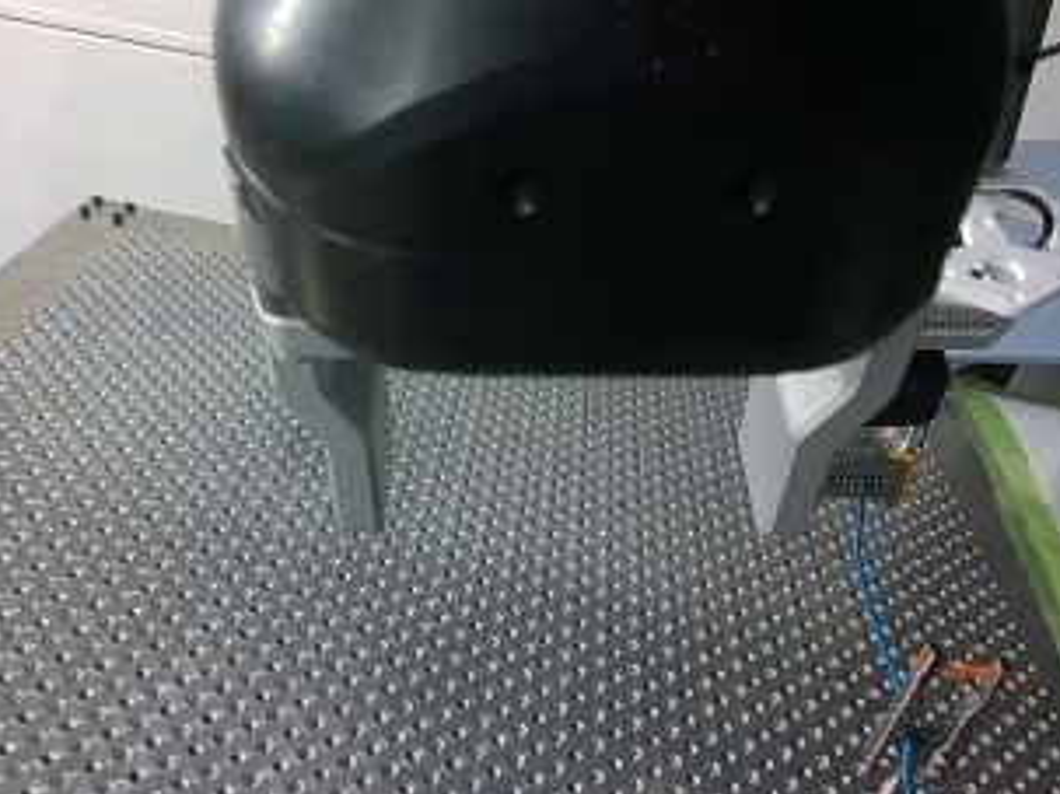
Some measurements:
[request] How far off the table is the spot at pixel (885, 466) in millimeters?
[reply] ~138 mm
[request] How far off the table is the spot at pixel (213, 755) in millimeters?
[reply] ~0 mm
